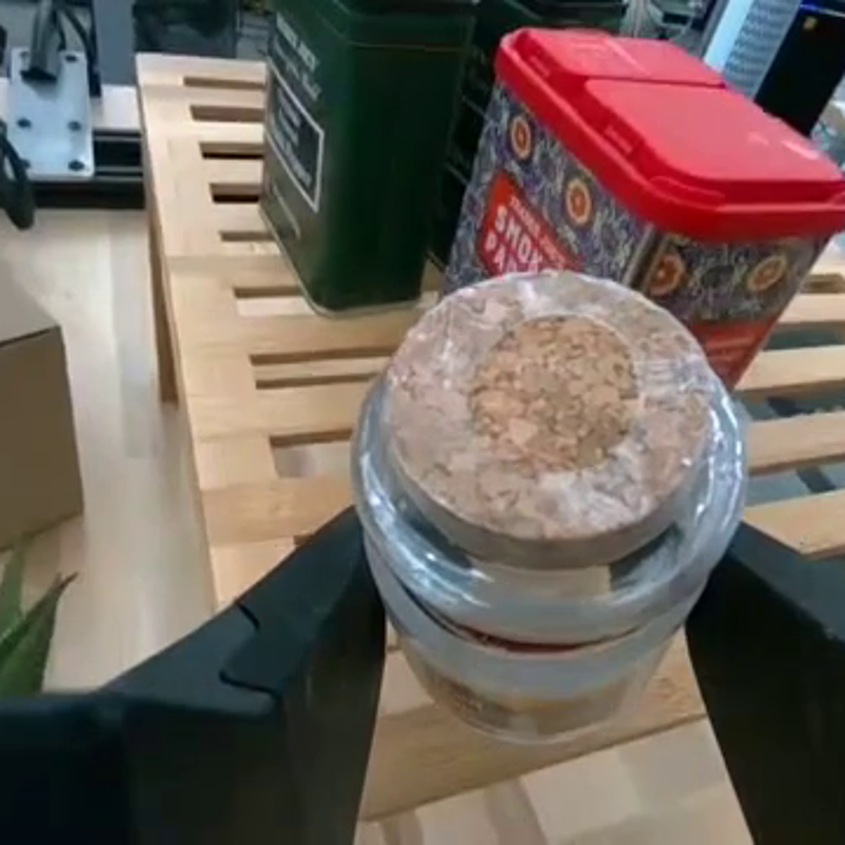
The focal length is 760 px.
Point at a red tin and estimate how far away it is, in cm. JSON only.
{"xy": [651, 200], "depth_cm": 11.8}
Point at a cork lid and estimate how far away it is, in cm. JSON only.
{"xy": [550, 400], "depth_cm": 7.2}
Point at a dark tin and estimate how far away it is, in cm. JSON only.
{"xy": [357, 142], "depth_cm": 16.9}
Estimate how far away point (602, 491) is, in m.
0.07
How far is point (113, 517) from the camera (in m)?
0.34
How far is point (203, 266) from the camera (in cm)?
20.3
